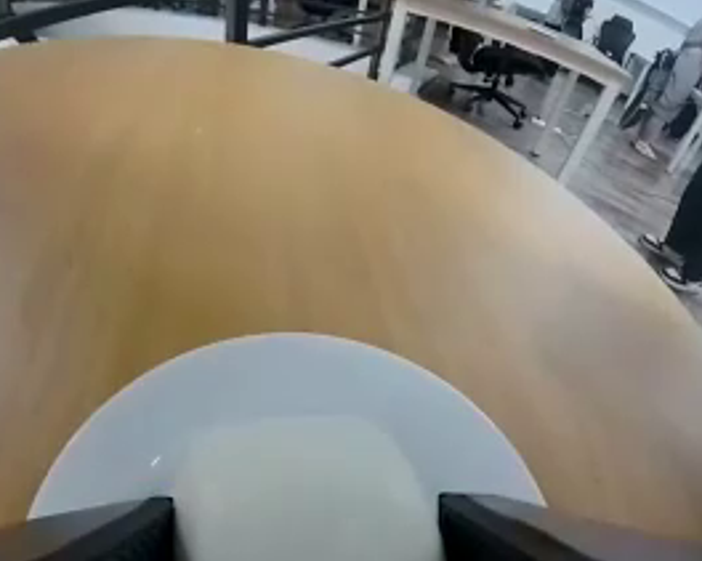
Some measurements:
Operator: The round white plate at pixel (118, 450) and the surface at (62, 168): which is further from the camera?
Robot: surface at (62, 168)
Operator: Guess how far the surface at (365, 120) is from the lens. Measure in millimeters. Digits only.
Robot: 315
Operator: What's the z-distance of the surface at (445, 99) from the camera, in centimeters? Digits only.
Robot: 289.1
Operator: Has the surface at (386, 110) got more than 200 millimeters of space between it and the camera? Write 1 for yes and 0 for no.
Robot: 1
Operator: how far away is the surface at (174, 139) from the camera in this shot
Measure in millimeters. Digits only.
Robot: 236
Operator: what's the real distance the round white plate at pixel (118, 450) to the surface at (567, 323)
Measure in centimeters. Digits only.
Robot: 20.2
